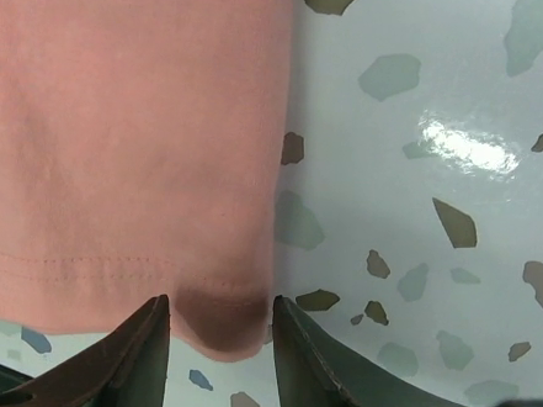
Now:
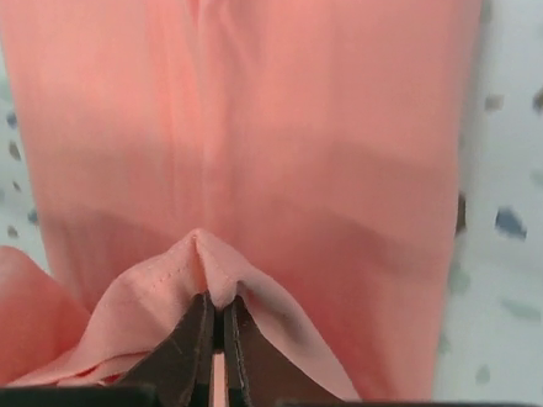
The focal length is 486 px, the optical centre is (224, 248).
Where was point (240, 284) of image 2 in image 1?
moved
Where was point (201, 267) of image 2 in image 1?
moved
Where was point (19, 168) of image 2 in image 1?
out of view
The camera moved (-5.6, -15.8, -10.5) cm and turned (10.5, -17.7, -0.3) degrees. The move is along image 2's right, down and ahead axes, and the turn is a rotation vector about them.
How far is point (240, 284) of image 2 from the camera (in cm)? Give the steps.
Match in image 1: it moved, so can't triangulate
Estimated depth: about 14.2 cm
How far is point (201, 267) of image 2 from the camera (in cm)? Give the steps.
Match in image 1: it moved, so can't triangulate
Estimated depth: about 15.2 cm
